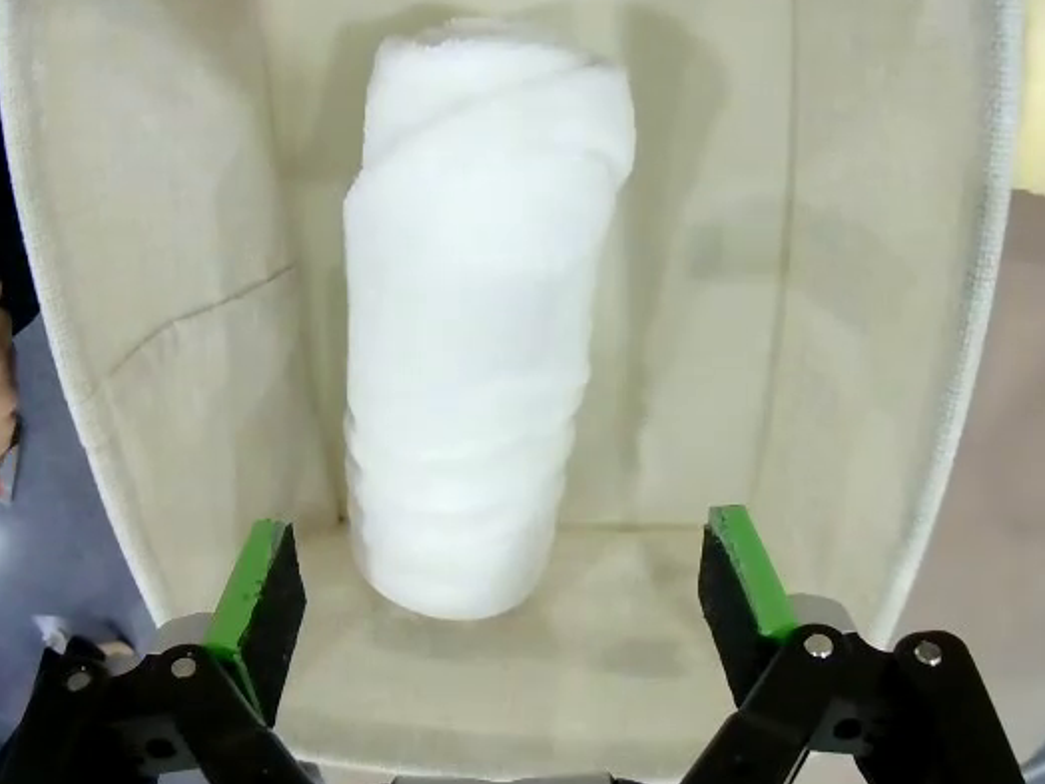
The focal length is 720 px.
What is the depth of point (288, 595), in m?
0.123
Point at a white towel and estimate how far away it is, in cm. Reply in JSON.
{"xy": [481, 320], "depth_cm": 20.9}
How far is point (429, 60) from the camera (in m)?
0.184
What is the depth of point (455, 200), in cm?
19.4
